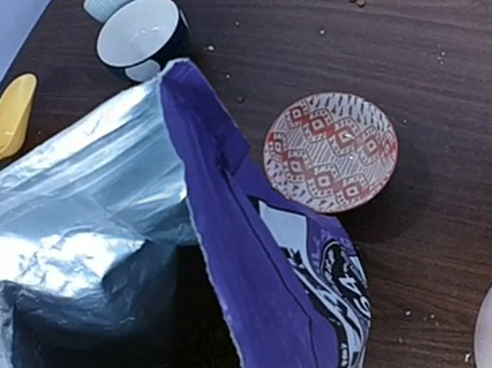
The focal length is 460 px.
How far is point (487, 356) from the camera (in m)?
0.33
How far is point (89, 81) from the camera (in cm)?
57.9
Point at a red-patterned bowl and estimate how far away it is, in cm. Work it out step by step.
Location: (330, 151)
Opposite edges: (264, 152), (396, 152)
Span in pixels = 396 − 264 = 132 px
Actual span ≈ 11.7 cm
Distance = focal length × actual span / span in pixels = 460 × 11.7 / 132 = 40.8 cm
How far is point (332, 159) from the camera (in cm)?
43.9
